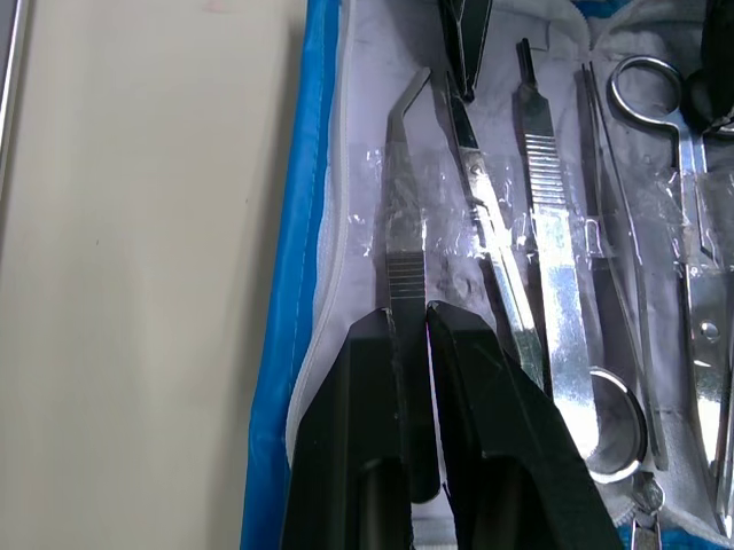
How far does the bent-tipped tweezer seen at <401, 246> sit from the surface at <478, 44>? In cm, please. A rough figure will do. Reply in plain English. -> Going straight from the surface at <478, 44> to the bent-tipped tweezer seen at <401, 246> covers 6 centimetres.
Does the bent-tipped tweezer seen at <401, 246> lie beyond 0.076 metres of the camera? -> yes
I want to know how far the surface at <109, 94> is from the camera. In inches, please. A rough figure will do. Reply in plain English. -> Measured from the camera, the surface at <109, 94> is 6 inches away.
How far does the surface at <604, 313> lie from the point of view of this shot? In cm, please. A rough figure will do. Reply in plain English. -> The surface at <604, 313> appears at a camera distance of 11 centimetres.
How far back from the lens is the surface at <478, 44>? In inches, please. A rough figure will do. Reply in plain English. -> From where the picture was taken, the surface at <478, 44> is about 5 inches away.
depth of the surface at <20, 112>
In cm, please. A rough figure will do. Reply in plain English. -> From where the picture was taken, the surface at <20, 112> is about 15 centimetres away.
